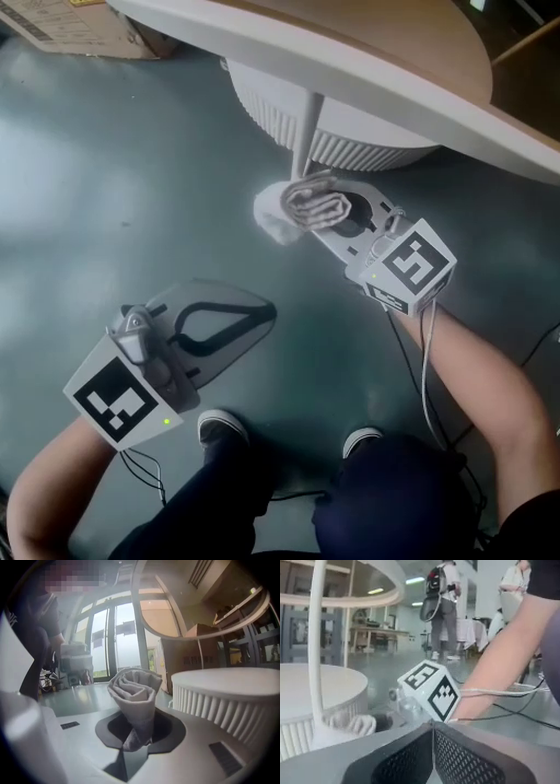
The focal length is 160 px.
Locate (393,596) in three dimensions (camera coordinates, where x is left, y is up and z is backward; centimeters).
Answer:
(7.7, 21.2, -41.3)

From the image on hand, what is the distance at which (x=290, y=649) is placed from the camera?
2.838ft

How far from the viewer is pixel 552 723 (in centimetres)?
56.9

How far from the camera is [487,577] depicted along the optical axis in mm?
4125

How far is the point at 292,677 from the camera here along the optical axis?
392 millimetres

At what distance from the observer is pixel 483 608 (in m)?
4.355

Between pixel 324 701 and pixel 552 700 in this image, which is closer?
pixel 324 701

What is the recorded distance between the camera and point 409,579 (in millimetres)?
4767

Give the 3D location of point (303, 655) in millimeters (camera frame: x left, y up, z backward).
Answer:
(772, 84, -932)

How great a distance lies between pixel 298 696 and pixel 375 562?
0.978 feet

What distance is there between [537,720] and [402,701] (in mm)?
683

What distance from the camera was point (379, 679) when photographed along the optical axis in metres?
1.195

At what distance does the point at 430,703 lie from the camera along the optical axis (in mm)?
222

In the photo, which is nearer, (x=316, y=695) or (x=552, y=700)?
(x=316, y=695)

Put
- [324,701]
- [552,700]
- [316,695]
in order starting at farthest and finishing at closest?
[552,700] → [324,701] → [316,695]

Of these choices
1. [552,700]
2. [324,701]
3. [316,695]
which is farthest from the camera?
[552,700]

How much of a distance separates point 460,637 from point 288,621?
2233mm

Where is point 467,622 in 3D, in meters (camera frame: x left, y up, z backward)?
(-0.764, 0.777, -2.380)

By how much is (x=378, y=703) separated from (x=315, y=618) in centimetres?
67.8

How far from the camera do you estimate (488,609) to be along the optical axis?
4.250 metres

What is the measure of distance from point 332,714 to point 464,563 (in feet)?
16.131

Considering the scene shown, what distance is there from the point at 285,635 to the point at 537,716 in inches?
57.51
